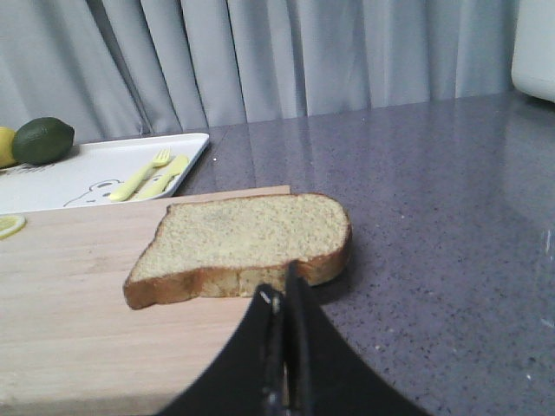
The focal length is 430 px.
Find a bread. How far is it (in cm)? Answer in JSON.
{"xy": [214, 249], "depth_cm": 27.9}
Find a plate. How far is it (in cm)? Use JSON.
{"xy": [81, 179], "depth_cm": 56.2}
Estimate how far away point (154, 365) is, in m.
0.215
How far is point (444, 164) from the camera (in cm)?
46.0
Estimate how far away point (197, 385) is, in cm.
6.9
